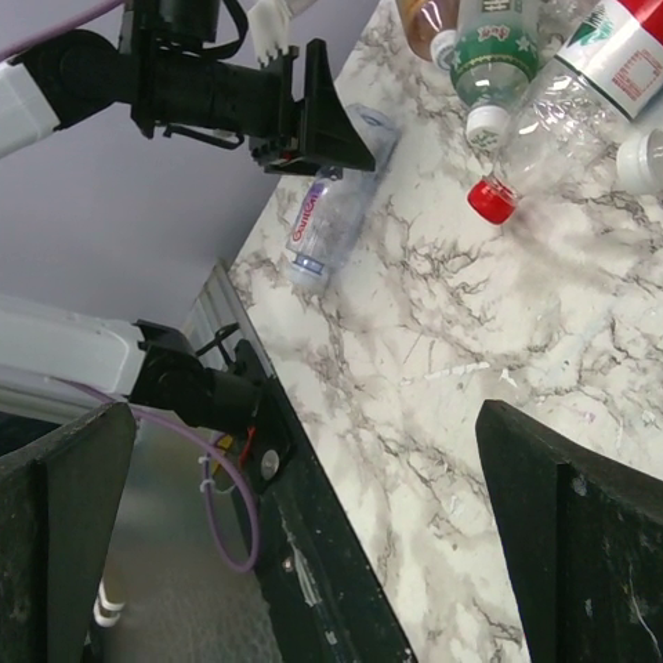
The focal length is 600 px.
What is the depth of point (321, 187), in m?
0.608
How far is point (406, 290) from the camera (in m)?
0.512
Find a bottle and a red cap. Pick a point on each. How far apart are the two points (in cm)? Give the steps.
Bottle: at (636, 40), depth ≈ 33.1 cm
Red cap: at (493, 199), depth ≈ 40.2 cm
Gap across the image ≈ 9.5 cm
Depth gap = 40.2 - 33.1 = 7.1 cm
Distance = √(gap across the image² + depth gap²) = √(9.5² + 7.1²) = 11.9 cm
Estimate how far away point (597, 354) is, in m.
0.353
